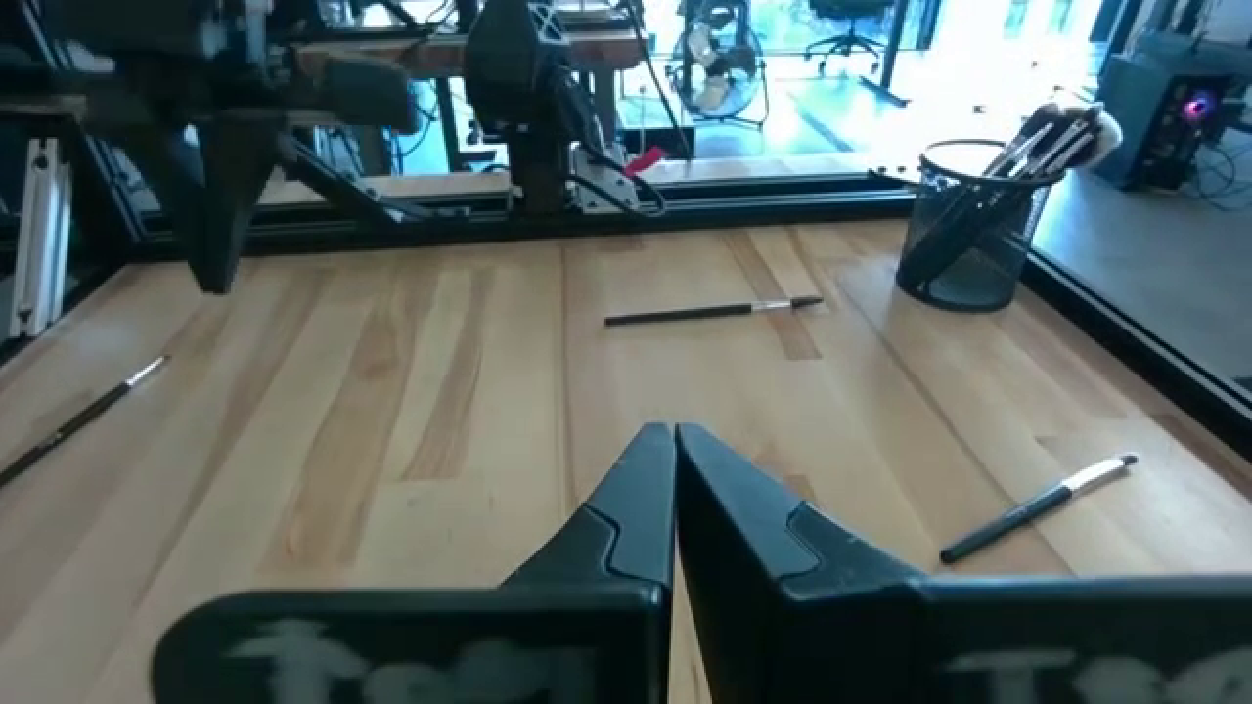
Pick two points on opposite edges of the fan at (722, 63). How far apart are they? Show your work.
Real size ≈ 51.2 cm
Opposite edges: (671, 63), (763, 63)
Size in pixels = 763 − 671 = 92 px
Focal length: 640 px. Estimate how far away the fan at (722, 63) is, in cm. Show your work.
Depth = focal length × real size / size in pixels = 640 × 51.2 / 92 = 356.2 cm
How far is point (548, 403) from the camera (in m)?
0.382
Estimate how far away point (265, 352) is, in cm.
43.2
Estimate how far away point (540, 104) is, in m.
0.493
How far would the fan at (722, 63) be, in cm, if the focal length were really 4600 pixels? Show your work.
Depth = focal length × real size / size in pixels = 4600 × 51.2 / 92 = 2560.0 cm
